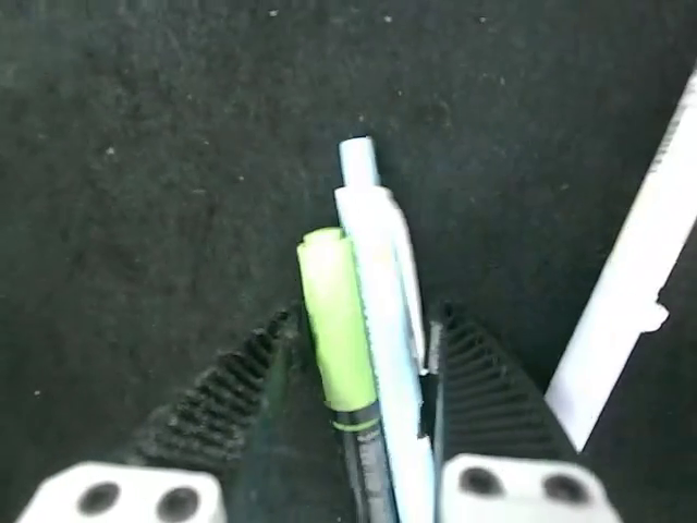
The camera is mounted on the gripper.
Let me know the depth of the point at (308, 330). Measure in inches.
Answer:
5
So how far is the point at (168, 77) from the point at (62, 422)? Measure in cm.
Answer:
9
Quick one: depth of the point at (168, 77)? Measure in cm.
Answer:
12
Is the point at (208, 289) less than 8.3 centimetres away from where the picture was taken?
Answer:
No.
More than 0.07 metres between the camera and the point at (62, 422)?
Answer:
Yes.
